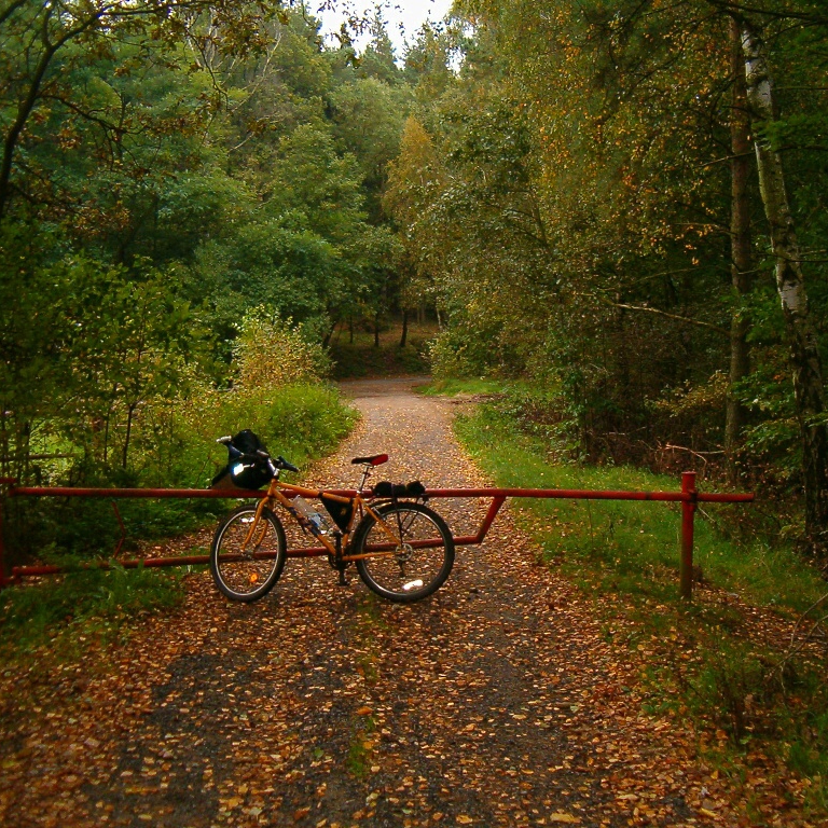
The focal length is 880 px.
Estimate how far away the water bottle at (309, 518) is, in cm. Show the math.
Opposite edges: (292, 498), (326, 533)
Actual size ~ 37.8 cm
Apparent size = sqrt((326 - 292)**2 + (533 - 498)**2) = 49 px
Distance from the camera = focal length * actual size / apparent size = 880 * 37.8 / 49 = 678.9 cm
